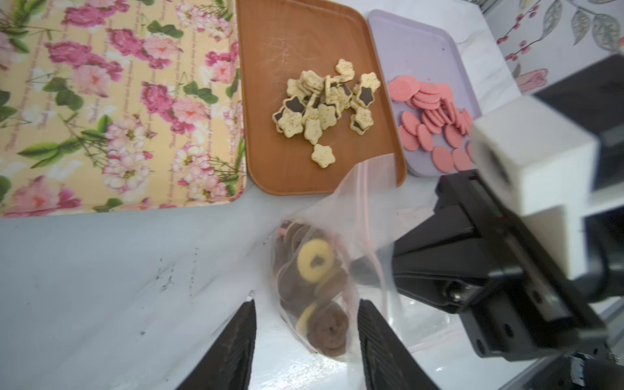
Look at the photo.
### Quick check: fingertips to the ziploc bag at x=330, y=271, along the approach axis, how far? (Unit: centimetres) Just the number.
4.4

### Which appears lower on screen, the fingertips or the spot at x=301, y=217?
The fingertips

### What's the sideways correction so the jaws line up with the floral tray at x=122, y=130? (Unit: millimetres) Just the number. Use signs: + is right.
-182

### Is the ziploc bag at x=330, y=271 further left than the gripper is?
No

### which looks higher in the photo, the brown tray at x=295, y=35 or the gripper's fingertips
The brown tray at x=295, y=35

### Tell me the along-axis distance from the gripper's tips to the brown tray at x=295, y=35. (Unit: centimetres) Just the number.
32.7

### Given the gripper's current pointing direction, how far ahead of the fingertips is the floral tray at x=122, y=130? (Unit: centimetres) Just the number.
15.3

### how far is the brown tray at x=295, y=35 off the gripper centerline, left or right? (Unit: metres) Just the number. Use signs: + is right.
-0.020

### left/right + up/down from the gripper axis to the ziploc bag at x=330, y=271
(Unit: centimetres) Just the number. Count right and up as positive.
(1.4, -2.2)

